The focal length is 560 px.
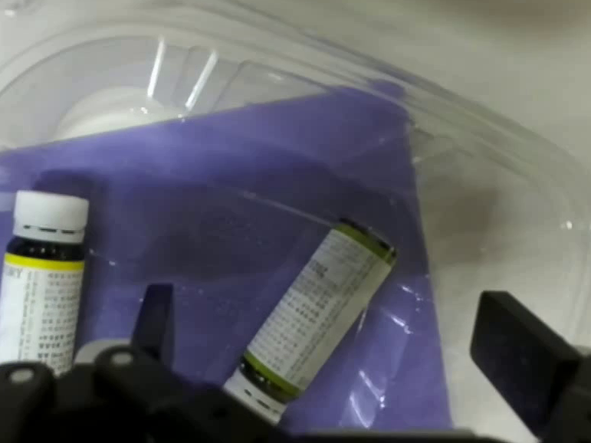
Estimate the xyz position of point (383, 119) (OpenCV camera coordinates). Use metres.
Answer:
(0.031, -0.037, 0.213)

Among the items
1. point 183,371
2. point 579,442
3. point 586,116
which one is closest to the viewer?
point 579,442

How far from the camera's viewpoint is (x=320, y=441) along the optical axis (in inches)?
3.64

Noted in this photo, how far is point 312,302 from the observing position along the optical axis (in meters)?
0.193

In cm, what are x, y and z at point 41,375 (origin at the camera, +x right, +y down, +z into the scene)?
(-4.8, 2.9, 10.0)

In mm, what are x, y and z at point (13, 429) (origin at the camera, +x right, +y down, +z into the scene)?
(-46, 34, 86)

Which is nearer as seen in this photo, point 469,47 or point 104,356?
point 104,356

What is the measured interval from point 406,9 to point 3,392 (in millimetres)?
183

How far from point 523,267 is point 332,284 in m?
0.087

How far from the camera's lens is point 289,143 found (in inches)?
7.99

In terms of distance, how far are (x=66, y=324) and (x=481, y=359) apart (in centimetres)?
12.2

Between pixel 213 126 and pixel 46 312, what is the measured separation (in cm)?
8.3

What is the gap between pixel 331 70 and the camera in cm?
20.6

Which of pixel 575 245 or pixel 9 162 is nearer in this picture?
pixel 9 162

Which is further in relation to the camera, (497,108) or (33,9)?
(497,108)

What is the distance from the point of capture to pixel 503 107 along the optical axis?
0.744 ft

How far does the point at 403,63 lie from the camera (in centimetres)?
21.4

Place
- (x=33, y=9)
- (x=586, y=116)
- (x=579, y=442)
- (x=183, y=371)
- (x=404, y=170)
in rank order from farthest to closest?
(x=586, y=116) > (x=404, y=170) > (x=183, y=371) > (x=33, y=9) > (x=579, y=442)

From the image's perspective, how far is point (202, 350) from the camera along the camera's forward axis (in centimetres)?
19.8

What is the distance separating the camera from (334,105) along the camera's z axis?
0.679 ft

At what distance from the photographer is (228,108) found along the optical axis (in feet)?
0.642

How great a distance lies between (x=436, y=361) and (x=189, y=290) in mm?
101

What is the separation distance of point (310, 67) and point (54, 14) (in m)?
0.088
